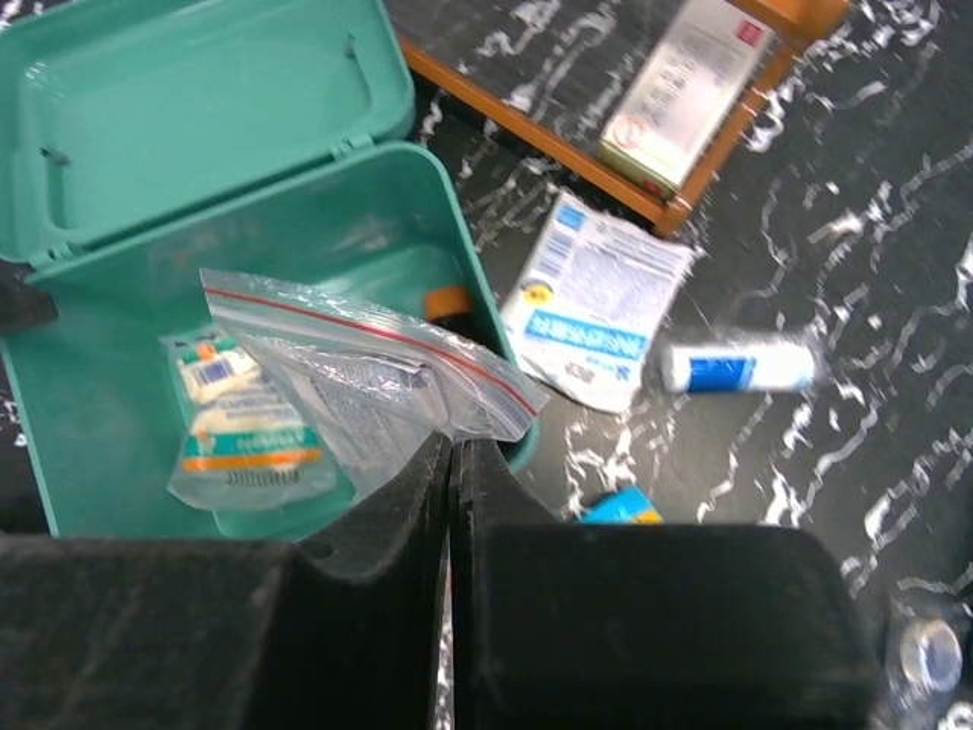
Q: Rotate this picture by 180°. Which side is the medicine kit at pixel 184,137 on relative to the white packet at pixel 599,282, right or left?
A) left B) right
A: B
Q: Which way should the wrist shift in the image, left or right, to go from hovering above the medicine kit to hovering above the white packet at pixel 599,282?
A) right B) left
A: A
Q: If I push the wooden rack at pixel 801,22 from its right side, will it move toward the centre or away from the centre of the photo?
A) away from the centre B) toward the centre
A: B
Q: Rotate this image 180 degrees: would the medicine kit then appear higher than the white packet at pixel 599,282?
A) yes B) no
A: B
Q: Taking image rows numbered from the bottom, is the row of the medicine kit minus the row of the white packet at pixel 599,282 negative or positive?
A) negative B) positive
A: B
